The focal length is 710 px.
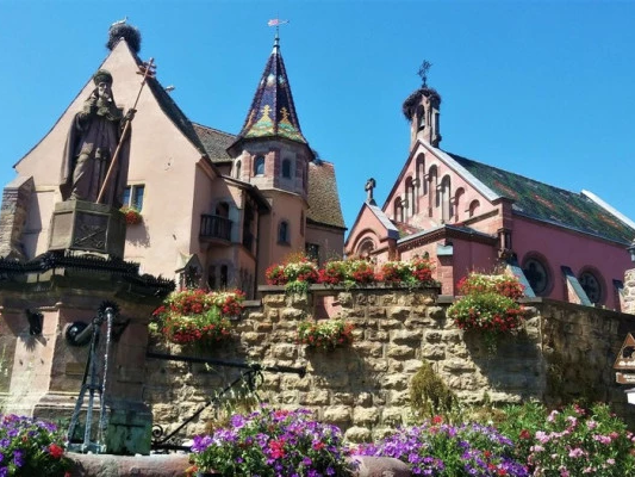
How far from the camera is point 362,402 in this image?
44.4 ft

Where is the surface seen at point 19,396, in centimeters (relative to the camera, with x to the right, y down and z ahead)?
(-334, 177, 793)

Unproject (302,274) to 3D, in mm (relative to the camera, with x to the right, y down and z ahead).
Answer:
(-320, 750, 14639)

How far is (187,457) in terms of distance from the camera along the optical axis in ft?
20.4

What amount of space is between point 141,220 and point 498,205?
54.4 ft

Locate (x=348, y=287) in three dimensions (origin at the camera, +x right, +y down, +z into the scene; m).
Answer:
(0.63, 1.00, 14.36)

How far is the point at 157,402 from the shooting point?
14.1m

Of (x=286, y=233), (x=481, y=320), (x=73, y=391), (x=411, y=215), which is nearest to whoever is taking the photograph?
(x=73, y=391)

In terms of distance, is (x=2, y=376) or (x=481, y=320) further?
(x=481, y=320)

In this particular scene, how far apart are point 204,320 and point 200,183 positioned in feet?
49.2

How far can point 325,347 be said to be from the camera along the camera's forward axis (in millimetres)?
13759

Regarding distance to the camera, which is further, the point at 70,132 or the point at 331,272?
the point at 331,272

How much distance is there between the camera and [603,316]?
49.2ft

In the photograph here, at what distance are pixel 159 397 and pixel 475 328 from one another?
6374mm

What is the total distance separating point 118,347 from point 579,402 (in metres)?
9.20

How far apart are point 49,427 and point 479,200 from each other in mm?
31917

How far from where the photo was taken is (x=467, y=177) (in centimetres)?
3775

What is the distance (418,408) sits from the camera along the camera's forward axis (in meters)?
13.2

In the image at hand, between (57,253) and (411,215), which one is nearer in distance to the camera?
(57,253)

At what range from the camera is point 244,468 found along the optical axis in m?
6.34

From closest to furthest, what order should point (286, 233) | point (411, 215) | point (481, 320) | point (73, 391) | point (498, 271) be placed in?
1. point (73, 391)
2. point (481, 320)
3. point (498, 271)
4. point (286, 233)
5. point (411, 215)

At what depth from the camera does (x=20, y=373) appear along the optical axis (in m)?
8.07

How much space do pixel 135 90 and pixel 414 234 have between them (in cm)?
1436
